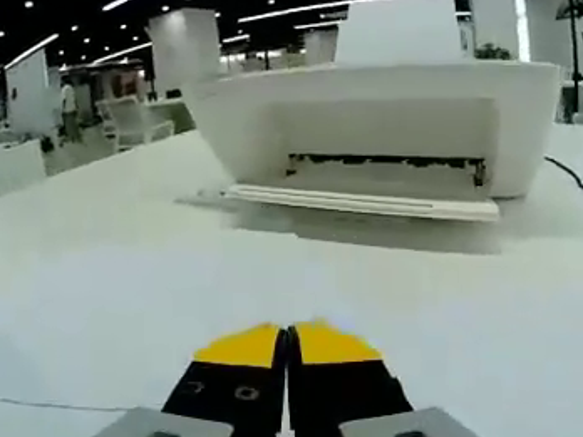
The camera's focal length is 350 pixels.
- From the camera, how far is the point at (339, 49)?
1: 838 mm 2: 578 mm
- 2
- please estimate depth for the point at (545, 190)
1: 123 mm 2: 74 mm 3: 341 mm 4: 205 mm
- 3
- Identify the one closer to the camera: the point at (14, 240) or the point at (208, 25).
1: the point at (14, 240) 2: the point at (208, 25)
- 1
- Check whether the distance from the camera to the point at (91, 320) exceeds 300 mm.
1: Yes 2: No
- 2
